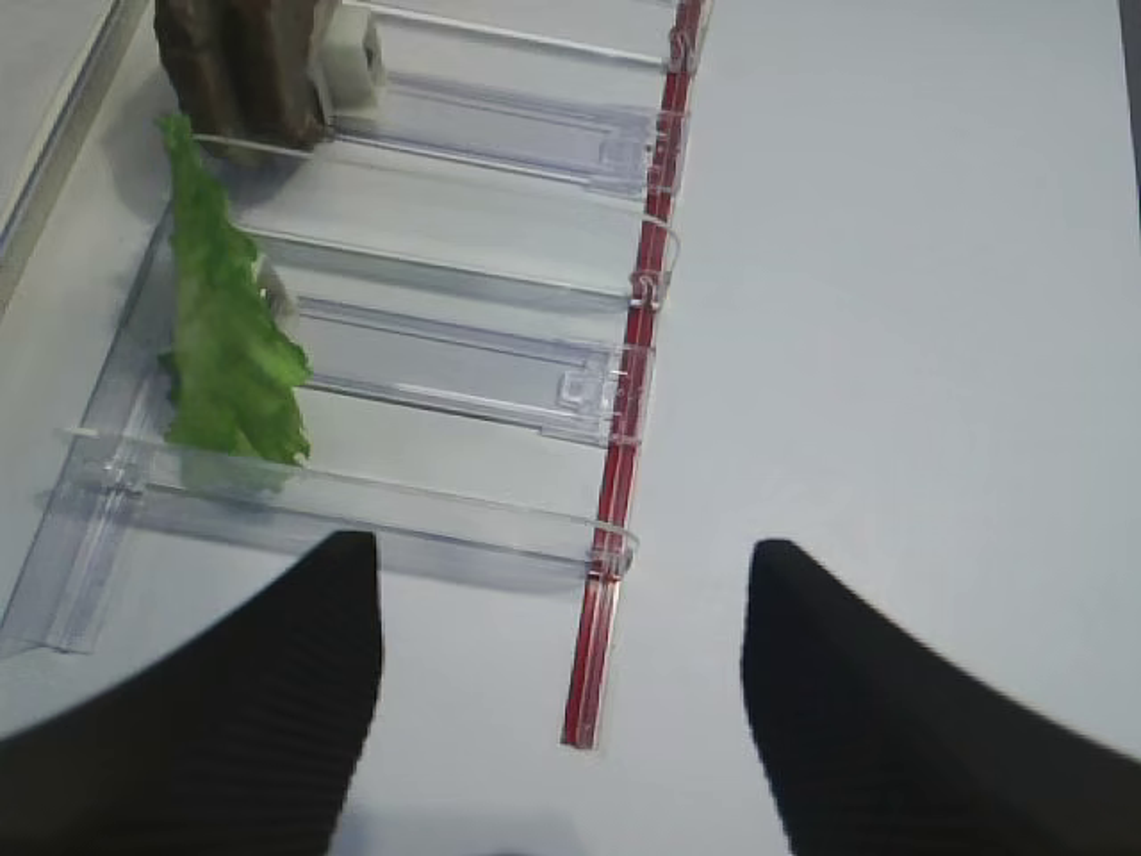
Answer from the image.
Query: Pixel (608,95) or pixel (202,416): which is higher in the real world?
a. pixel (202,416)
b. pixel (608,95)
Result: a
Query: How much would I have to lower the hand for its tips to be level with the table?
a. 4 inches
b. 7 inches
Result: b
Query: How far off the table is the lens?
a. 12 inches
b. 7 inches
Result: a
